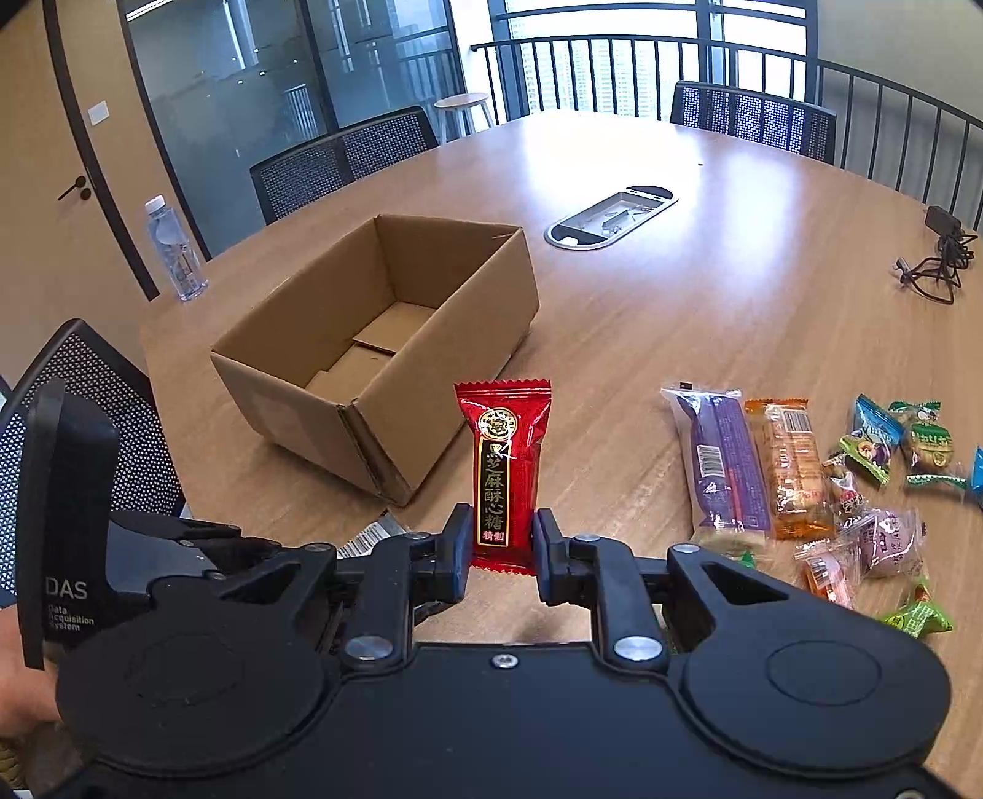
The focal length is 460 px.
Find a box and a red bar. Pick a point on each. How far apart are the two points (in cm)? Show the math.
Box: at (381, 345), depth ≈ 40.3 cm
Red bar: at (507, 474), depth ≈ 14.1 cm
Difference in the image plane ≈ 13.5 cm
Depth difference = 40.3 - 14.1 = 26.2 cm
Straight-line distance = √(difference in the image plane² + depth difference²) = √(13.5² + 26.2²) = 29.5 cm
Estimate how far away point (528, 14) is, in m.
1.811
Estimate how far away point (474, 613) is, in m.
0.237
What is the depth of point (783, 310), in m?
0.384
